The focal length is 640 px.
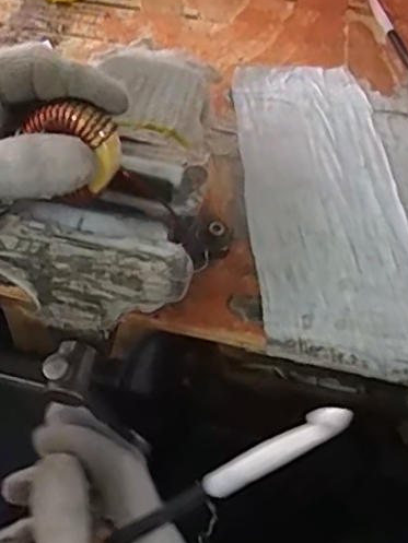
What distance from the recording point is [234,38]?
0.62 metres

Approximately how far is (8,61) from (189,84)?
5.50 inches

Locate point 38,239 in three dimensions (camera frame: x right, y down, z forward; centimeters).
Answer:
(-8.4, -1.6, 32.1)

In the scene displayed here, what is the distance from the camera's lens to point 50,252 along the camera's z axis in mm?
320

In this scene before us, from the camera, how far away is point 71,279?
31.8 centimetres

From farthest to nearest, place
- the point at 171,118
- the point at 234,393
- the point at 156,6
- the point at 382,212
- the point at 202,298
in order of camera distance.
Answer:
the point at 234,393 → the point at 156,6 → the point at 382,212 → the point at 202,298 → the point at 171,118

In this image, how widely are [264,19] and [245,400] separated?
67.7cm

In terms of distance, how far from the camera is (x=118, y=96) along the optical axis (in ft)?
1.02

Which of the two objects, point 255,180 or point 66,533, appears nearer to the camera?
point 66,533

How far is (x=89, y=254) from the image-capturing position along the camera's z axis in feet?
1.05

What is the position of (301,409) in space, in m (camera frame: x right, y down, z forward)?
(0.157, 0.222, 1.114)

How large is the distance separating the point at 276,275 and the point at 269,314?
0.103 ft

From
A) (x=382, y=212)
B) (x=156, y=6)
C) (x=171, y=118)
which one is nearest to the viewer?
(x=171, y=118)

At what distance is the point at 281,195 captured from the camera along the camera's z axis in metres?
0.51

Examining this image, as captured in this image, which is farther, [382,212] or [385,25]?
[385,25]

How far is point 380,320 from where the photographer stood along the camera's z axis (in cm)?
45.6

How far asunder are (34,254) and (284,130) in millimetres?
299

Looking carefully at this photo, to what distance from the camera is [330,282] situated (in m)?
0.47

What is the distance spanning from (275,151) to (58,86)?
0.861 feet

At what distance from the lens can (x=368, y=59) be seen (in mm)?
618

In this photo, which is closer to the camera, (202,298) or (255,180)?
(202,298)

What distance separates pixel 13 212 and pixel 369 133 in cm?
34.4

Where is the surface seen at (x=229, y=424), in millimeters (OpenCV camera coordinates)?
(39, 253, 1128)
